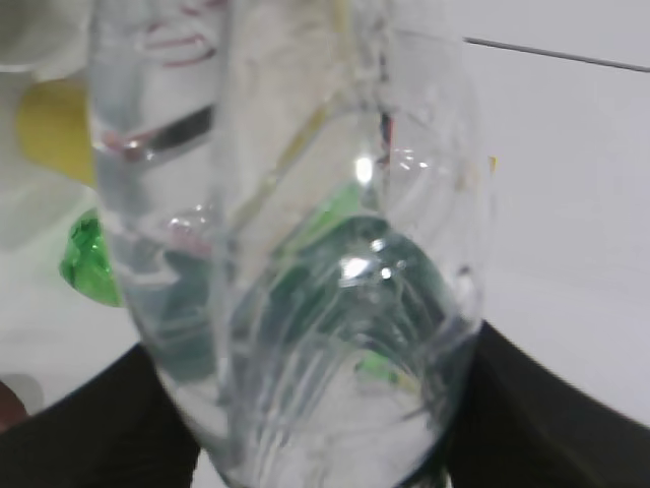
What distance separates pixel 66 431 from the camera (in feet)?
0.218

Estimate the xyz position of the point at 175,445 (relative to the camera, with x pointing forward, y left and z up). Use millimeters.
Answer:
(81, 24, -35)

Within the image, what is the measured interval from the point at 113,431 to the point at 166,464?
0.013m

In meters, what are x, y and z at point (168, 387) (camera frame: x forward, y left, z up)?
(0.079, 0.025, -0.026)

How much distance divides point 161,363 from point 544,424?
0.197ft

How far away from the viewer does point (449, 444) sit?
0.097 m

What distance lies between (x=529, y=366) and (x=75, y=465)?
0.230ft

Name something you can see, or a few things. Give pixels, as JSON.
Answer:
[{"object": "cestbon", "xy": [306, 255]}]

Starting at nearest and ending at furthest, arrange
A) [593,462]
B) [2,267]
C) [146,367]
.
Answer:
[593,462] → [146,367] → [2,267]

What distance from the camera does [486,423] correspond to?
7.7 centimetres

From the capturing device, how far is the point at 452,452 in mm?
95

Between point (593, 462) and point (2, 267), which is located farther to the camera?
point (2, 267)

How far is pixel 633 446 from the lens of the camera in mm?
62

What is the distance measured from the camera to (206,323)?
0.101 metres

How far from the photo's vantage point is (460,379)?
0.089m

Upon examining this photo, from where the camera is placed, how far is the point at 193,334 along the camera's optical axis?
0.095 meters
